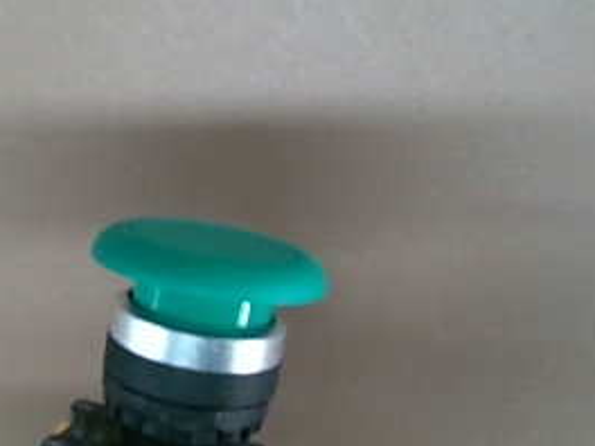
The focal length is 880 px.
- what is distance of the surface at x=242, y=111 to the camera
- 222 mm
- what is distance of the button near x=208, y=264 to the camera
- 142 mm
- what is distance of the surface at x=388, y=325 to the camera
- 232 mm
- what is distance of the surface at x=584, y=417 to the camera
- 237 mm
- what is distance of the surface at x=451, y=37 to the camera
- 218 mm
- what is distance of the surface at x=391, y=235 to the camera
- 228 mm
